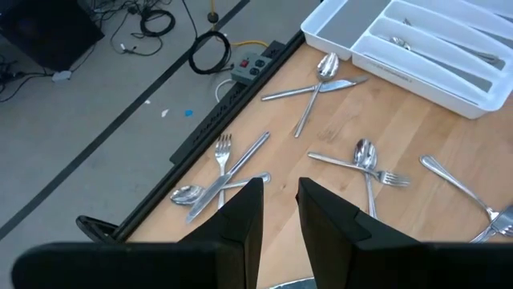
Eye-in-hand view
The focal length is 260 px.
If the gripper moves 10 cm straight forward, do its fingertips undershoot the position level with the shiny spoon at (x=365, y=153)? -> yes
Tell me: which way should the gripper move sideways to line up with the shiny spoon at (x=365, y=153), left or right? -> right
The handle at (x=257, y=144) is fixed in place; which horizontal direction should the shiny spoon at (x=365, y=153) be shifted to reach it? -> left
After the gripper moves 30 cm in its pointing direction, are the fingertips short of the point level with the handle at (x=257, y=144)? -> yes
